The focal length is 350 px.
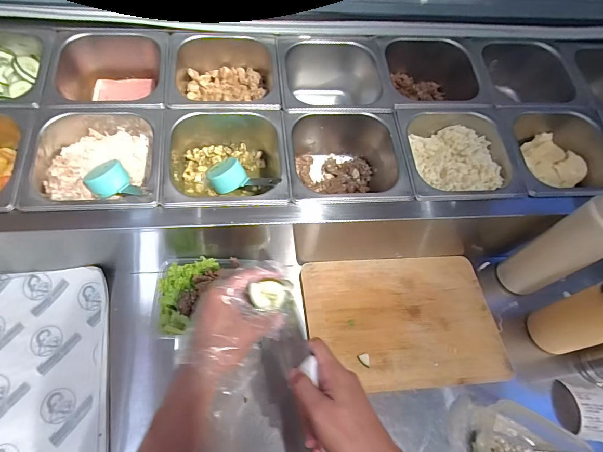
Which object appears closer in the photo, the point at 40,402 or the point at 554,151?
the point at 40,402

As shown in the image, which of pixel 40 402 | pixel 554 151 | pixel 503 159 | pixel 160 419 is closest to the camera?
pixel 160 419

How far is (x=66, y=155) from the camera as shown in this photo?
47.9cm

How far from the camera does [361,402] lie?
0.339 metres

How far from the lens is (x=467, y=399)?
0.521 meters

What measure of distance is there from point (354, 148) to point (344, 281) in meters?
0.232

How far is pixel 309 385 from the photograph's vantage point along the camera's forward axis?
1.143ft

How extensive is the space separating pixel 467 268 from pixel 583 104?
33.8cm

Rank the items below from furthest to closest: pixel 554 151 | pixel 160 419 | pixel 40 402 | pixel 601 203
1. pixel 554 151
2. pixel 601 203
3. pixel 40 402
4. pixel 160 419

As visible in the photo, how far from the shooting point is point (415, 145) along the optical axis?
0.599 meters

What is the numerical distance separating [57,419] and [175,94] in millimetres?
478

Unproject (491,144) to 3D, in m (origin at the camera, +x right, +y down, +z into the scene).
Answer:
(0.304, -0.132, 0.591)

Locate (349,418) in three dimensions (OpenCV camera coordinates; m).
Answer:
(0.042, 0.175, 0.320)

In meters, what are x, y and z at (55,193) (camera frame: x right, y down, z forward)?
(-0.332, -0.044, 0.436)

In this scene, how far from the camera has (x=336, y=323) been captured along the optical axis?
536 mm

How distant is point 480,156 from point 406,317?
0.926 feet

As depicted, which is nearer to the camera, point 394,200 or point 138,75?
point 394,200

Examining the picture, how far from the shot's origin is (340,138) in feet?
2.058

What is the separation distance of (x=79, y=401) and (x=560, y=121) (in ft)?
2.867

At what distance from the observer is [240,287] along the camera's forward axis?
0.369m

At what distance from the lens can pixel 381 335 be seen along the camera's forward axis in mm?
535

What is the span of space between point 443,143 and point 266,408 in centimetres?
50.1

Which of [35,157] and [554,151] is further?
[554,151]
